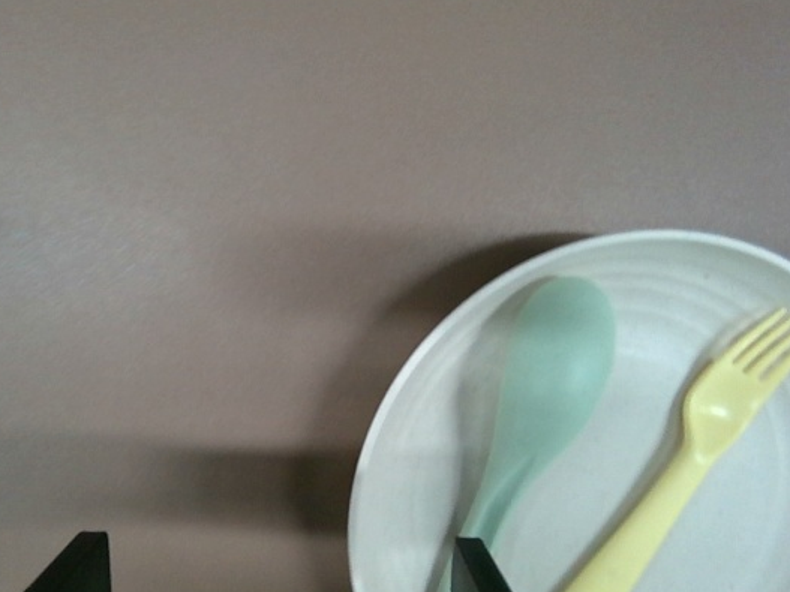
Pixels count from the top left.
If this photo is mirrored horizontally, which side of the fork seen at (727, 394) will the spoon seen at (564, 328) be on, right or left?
Right.
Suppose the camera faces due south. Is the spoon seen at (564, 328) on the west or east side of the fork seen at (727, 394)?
East.
